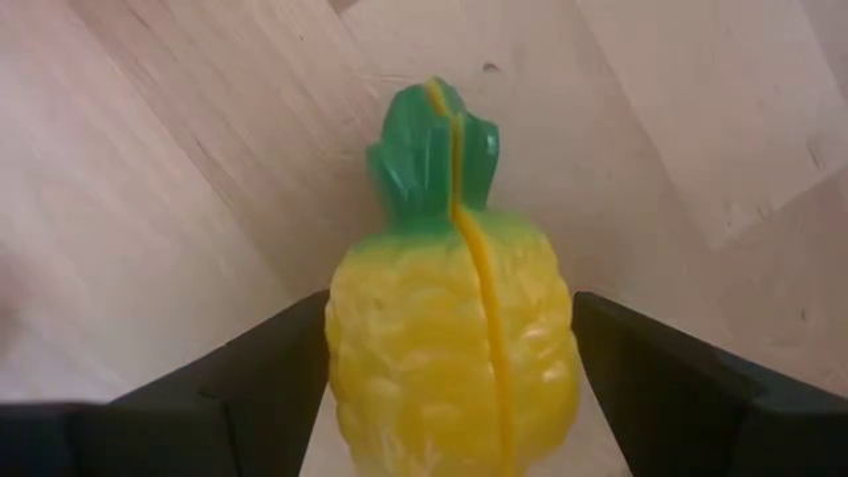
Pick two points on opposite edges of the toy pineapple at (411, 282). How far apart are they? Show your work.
Actual span ≈ 4.3 cm
Endpoints: (332, 289), (556, 270)
Apparent span = √((556 - 332)² + (289 - 270)²) = 225 px
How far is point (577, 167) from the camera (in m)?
0.10
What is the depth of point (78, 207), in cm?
9.9
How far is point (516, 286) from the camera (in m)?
0.08
